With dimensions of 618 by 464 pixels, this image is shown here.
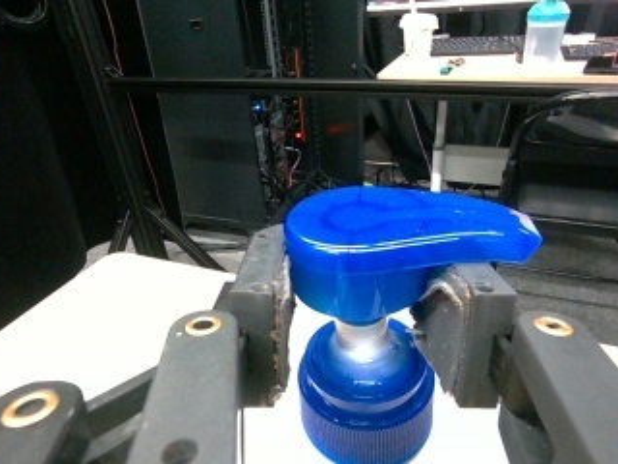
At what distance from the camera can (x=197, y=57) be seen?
4.739ft

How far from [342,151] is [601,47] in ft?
3.397

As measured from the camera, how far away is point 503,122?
1.796 m

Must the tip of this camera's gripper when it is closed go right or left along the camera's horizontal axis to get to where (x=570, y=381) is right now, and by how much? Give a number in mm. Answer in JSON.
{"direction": "right", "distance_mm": 24}

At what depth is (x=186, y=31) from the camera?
1409mm

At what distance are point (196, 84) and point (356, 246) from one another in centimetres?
121.3

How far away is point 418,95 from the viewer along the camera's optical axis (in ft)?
3.176

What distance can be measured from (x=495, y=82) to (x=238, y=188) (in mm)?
1045

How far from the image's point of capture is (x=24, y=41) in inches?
48.27

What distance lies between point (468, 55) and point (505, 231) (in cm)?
133.3

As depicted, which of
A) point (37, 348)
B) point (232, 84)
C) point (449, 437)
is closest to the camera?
point (449, 437)

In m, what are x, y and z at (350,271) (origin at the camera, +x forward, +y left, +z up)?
(0.082, -0.008, -0.008)

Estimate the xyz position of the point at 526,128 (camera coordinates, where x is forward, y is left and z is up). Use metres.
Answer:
(0.921, -0.485, 0.231)

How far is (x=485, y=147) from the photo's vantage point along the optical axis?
1.549 m

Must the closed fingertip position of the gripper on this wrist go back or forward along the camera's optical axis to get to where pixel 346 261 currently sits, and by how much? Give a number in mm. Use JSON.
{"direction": "back", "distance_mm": 31}

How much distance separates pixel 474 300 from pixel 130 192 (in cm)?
152.9

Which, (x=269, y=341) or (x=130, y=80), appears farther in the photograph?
(x=130, y=80)

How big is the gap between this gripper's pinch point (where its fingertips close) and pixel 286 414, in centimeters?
30.9

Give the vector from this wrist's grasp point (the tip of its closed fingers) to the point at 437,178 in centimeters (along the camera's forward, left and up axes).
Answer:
(147.7, -47.9, 20.9)

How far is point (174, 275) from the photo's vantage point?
59.1 cm

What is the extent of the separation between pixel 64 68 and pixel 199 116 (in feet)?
1.469

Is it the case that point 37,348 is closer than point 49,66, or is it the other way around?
point 37,348

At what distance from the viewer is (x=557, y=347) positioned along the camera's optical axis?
63 millimetres

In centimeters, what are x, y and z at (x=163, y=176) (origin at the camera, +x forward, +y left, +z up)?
(158.8, 54.7, 20.7)

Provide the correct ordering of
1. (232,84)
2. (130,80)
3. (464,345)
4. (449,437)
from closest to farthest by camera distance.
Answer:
(464,345) < (449,437) < (232,84) < (130,80)

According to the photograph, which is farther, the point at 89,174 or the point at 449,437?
the point at 89,174

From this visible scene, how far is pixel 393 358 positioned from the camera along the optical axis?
0.097 metres
